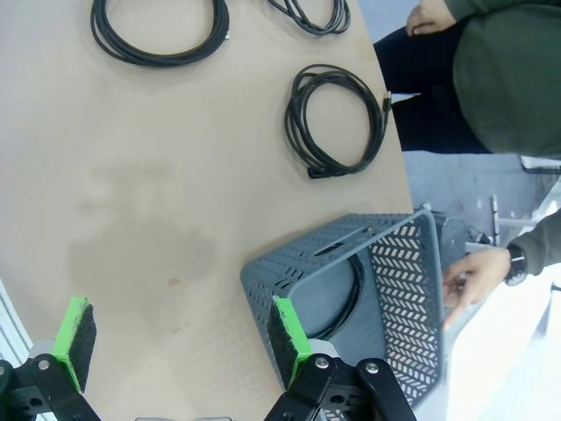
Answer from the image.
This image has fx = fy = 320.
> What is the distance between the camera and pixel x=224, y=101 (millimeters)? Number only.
346
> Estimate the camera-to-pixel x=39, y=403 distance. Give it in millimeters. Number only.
75
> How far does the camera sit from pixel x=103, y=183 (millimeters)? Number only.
337
